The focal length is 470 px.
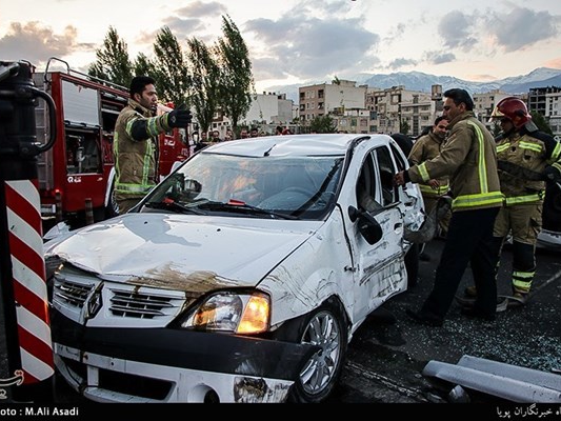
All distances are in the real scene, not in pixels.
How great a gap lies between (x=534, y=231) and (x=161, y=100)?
33.1 meters

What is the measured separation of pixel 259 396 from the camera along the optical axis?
207 cm

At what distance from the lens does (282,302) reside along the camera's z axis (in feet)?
7.46

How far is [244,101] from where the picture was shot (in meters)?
34.4

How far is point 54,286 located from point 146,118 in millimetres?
2211

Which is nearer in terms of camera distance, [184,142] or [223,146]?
[223,146]

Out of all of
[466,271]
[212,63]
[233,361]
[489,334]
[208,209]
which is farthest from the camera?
[212,63]

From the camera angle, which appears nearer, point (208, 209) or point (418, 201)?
point (208, 209)

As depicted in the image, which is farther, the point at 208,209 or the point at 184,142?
the point at 184,142

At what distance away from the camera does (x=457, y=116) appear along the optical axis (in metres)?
4.10

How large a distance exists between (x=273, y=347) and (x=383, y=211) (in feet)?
6.12

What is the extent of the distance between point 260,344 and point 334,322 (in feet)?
2.36

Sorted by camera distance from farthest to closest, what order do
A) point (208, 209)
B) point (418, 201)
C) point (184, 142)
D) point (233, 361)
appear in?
point (184, 142)
point (418, 201)
point (208, 209)
point (233, 361)

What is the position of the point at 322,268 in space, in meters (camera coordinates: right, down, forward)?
(0.23, 0.32, 2.63)

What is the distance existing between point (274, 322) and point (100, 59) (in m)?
36.3

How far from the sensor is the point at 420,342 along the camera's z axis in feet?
12.0

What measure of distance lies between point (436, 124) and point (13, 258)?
5.39m

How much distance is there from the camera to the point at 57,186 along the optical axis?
756cm

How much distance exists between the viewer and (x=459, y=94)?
4081 millimetres

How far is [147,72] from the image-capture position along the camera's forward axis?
34.3 metres

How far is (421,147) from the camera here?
6.36 metres

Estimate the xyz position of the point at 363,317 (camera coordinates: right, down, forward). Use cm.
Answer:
(57, 73, 324)

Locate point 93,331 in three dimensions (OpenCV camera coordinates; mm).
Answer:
(-888, 572, 2245)
